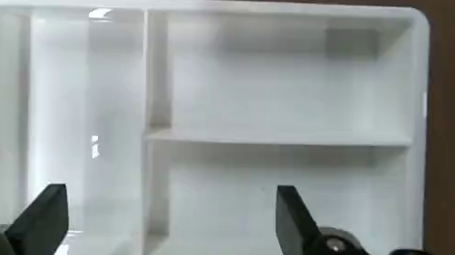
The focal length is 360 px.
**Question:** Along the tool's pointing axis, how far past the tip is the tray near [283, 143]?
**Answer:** 56 mm.

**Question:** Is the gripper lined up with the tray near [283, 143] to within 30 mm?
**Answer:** No.

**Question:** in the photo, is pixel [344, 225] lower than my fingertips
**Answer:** Yes.

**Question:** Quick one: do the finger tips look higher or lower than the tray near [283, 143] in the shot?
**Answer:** Lower.

